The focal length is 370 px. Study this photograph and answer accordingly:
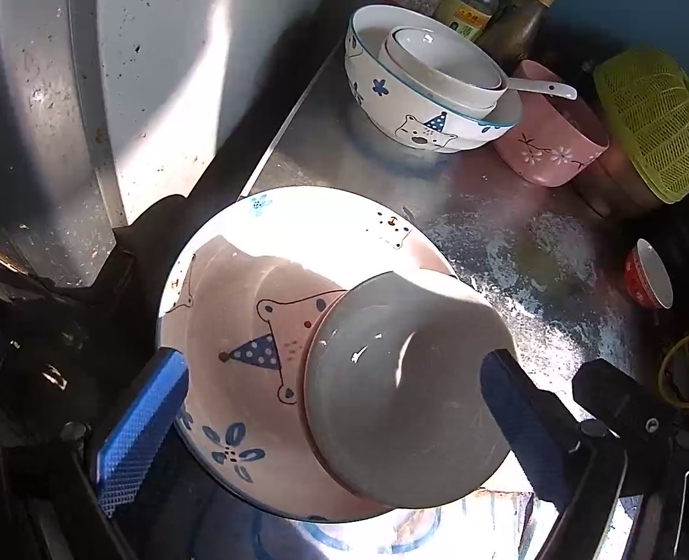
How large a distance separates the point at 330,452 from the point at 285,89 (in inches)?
18.61

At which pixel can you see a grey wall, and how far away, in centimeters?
(158,26), 13.5 centimeters

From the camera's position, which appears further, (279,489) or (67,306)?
(67,306)

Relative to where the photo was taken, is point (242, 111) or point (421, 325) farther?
point (242, 111)

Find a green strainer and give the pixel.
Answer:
[654, 123]

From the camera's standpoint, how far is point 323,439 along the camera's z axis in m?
0.136

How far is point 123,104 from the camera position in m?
0.145

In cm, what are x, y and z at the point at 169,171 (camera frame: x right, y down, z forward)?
(-13.1, -7.9, 24.7)

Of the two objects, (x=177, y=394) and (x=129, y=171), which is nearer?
(x=177, y=394)

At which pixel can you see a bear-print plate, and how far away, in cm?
(243,304), 20.1 cm

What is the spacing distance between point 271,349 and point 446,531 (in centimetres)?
18.8

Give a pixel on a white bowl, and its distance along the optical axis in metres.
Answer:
(400, 390), 0.165 metres

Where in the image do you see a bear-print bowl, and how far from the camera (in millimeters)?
[417,112], 279 millimeters

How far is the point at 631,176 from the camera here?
0.385 m

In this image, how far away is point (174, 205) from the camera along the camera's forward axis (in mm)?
286

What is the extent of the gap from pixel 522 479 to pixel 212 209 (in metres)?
0.367

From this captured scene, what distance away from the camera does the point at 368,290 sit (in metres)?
0.165

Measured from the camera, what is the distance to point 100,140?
146mm

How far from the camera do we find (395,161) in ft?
1.161

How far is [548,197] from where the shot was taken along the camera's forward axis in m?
0.436

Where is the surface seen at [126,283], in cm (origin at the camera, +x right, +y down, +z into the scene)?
(-16.1, 0.5, 24.1)
